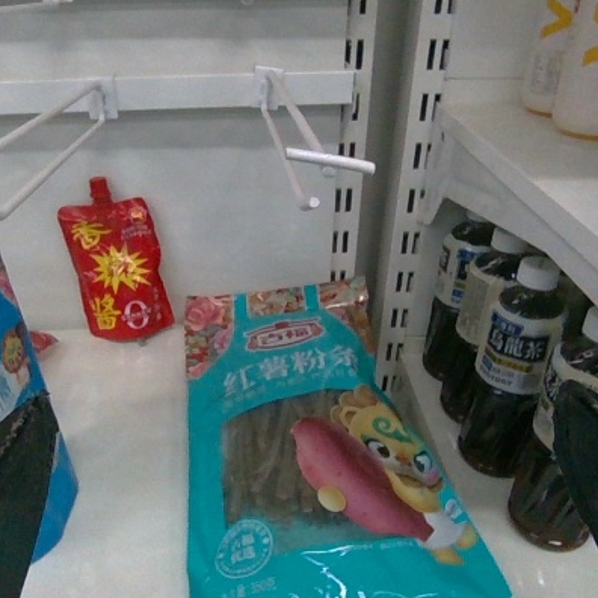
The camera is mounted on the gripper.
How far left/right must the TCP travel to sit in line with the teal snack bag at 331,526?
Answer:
right by 50 mm
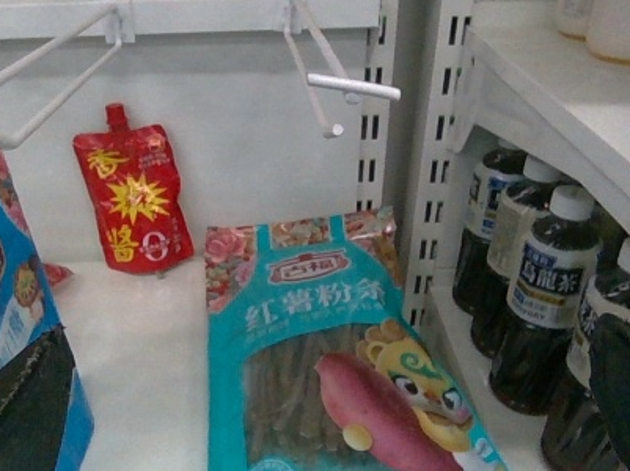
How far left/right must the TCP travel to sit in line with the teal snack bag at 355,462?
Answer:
right by 49 mm
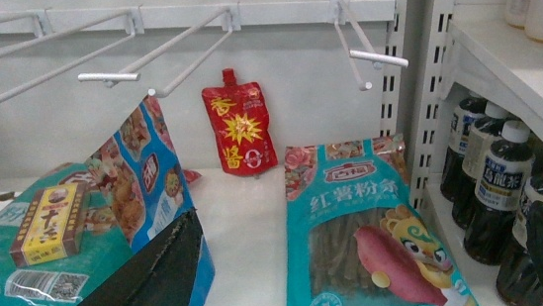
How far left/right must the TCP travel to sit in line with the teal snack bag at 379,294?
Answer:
right by 49 mm
